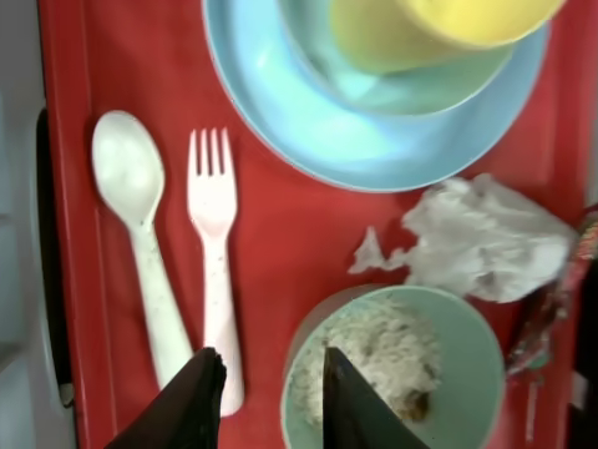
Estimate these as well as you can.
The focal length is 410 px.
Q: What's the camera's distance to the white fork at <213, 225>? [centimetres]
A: Depth: 21.5 centimetres.
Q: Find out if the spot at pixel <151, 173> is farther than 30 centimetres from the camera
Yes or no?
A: no
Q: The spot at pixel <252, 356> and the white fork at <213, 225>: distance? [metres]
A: 0.081 metres
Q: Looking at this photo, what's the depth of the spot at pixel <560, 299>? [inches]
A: Roughly 9.3 inches.
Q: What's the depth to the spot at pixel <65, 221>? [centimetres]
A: About 19.0 centimetres from the camera.
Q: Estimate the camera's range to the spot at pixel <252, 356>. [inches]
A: About 9.2 inches.
